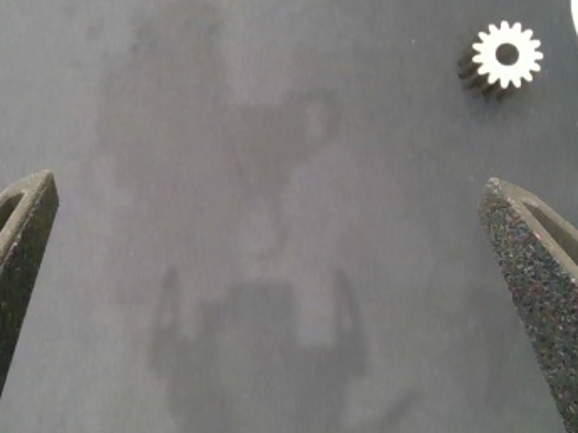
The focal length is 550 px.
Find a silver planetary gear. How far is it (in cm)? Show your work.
Pixel: (498, 66)
Opposite edges: (483, 91), (525, 28)
Apparent size = √((525 − 483)² + (91 − 28)²) = 76 px
Actual size ≈ 4.4 cm
Distance from the camera = focal length × actual size ÷ apparent size = 550 × 4.4 ÷ 76 = 31.8 cm
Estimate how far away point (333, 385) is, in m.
0.340
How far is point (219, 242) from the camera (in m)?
0.352
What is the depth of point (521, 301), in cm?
10.8
